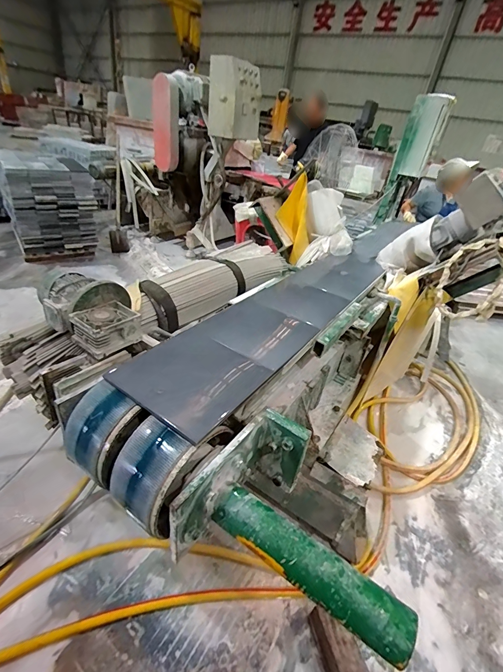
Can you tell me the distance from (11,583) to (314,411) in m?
1.116

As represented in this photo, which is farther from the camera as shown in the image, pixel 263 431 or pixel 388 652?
pixel 263 431

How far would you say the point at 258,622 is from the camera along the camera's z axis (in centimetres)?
105.6

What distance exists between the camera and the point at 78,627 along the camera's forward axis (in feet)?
3.155

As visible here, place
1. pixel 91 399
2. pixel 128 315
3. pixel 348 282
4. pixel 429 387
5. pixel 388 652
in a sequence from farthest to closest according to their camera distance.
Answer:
pixel 429 387, pixel 348 282, pixel 128 315, pixel 91 399, pixel 388 652

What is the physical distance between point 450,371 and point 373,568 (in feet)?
5.528

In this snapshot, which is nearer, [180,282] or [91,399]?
[91,399]

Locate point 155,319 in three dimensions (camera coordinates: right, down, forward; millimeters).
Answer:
(-368, -65, 1261)

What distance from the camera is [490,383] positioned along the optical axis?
237.5 centimetres

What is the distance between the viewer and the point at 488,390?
2304mm

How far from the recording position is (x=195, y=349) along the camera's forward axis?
903mm

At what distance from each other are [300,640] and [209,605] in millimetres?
303

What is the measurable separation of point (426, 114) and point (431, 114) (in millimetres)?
32

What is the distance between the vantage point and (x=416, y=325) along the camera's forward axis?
5.192 ft

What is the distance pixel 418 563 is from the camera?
4.259 feet

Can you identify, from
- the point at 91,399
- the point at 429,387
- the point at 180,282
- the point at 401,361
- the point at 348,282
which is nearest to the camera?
the point at 91,399

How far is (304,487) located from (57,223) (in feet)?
8.216

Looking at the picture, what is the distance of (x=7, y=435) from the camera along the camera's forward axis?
4.575 feet

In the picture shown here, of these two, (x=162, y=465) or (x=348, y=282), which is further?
(x=348, y=282)

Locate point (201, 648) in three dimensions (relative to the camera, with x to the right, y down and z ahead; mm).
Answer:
(-150, 930, 981)

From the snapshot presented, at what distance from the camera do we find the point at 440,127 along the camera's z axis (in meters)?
2.205

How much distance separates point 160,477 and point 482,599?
1378 mm

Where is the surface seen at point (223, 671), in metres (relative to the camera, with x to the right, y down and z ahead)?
(-0.081, 0.969, 0.952)
